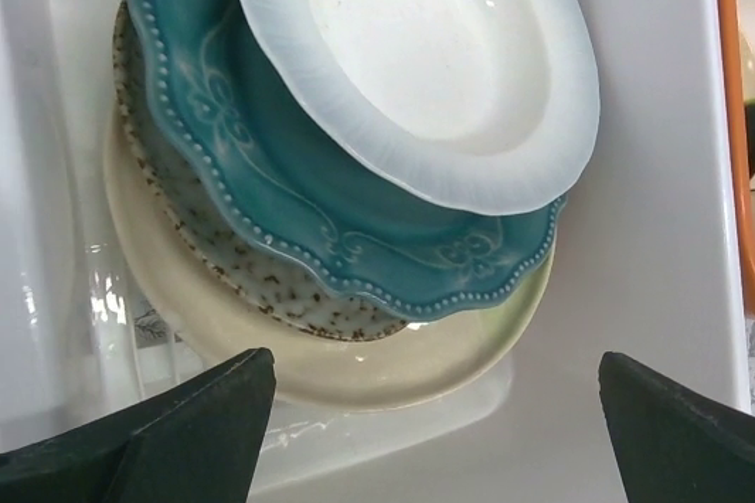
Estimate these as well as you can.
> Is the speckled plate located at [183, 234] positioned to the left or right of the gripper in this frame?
left
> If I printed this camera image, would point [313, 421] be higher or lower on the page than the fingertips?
lower
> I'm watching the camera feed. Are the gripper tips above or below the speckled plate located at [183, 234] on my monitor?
below
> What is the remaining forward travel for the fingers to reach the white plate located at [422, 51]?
154 millimeters
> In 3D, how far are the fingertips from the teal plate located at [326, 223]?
87 millimeters
